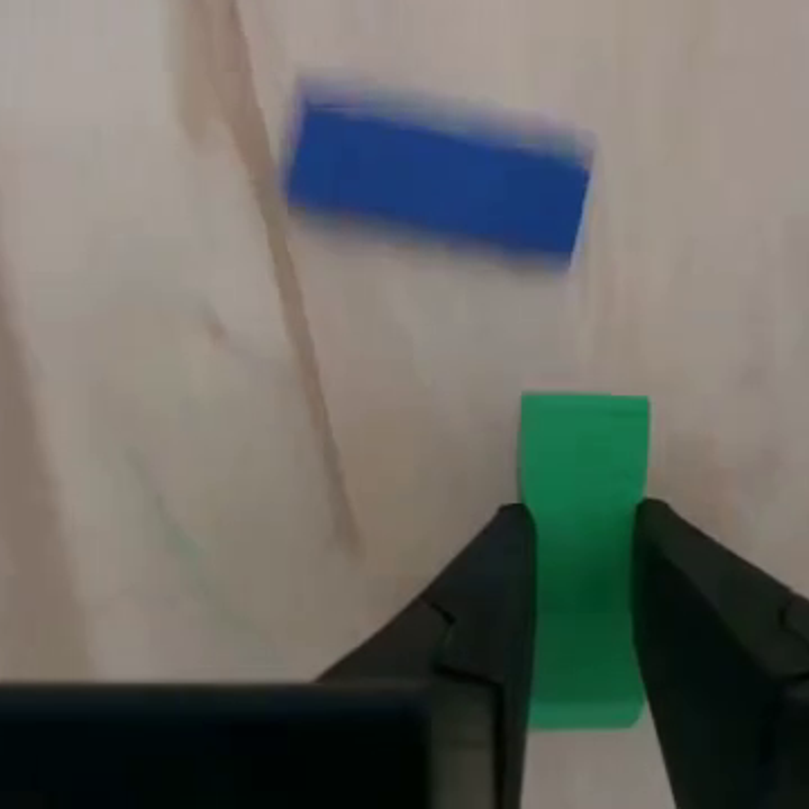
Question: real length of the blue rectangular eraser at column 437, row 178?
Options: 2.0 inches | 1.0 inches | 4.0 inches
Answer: 2.0 inches

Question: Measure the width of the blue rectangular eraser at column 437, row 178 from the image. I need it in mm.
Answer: 23 millimeters.

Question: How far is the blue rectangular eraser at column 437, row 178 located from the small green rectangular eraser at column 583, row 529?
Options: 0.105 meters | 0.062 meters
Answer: 0.062 meters

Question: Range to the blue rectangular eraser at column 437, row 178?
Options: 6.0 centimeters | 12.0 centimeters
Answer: 12.0 centimeters

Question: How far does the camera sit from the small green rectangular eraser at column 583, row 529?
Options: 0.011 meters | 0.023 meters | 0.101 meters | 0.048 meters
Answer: 0.101 meters

